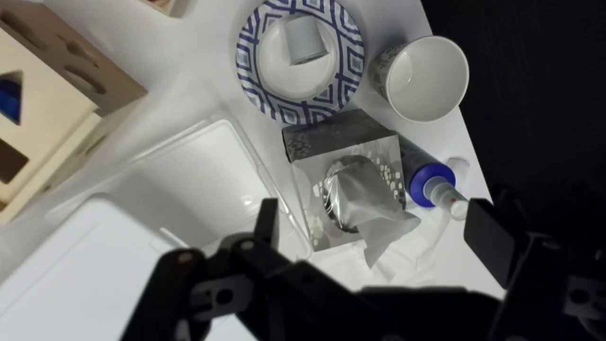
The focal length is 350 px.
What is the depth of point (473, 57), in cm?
126.1
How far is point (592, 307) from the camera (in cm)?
11.3
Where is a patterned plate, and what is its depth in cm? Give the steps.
Pixel: (306, 112)
Endpoints: (236, 62), (363, 62)
Size in pixels = 363 - 236 = 127 px
Physical size: about 14.7 cm
Distance from the camera = focal length * physical size / size in pixels = 350 * 14.7 / 127 = 40.5 cm
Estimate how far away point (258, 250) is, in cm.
11.3
